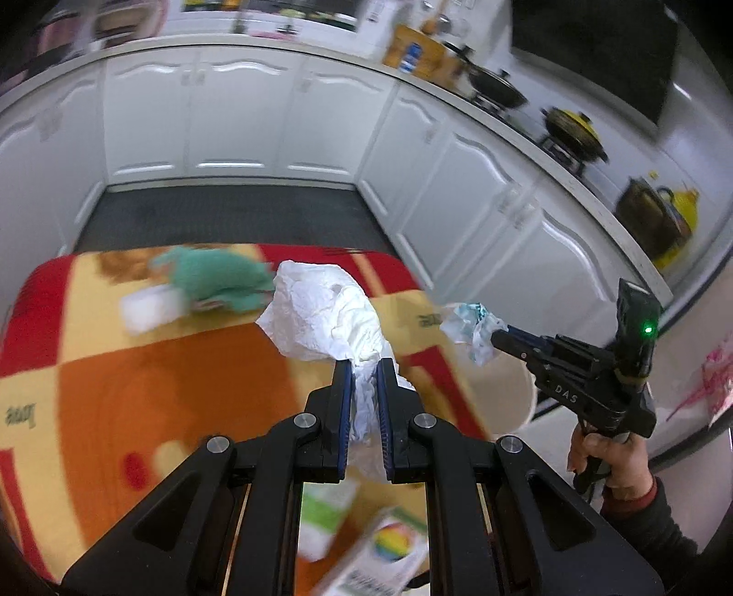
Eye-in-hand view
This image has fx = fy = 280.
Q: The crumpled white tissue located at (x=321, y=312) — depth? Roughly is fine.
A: approx. 14cm
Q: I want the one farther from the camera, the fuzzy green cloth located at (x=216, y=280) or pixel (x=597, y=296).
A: pixel (x=597, y=296)
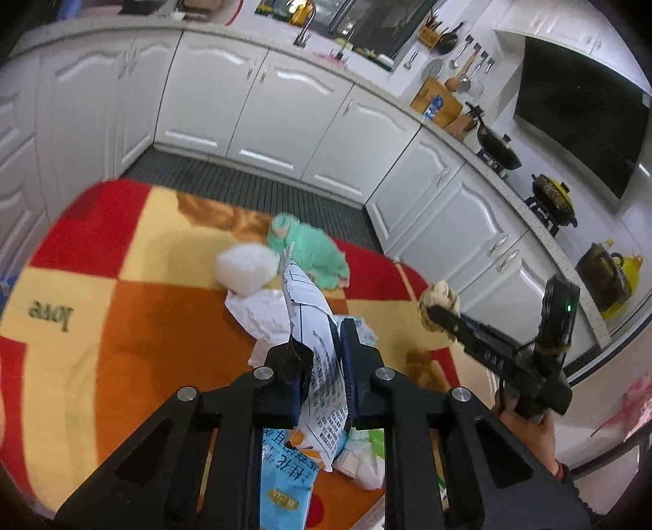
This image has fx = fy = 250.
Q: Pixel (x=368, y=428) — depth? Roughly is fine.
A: approx. 7cm
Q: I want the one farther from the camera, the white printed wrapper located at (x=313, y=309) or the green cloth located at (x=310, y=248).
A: the green cloth
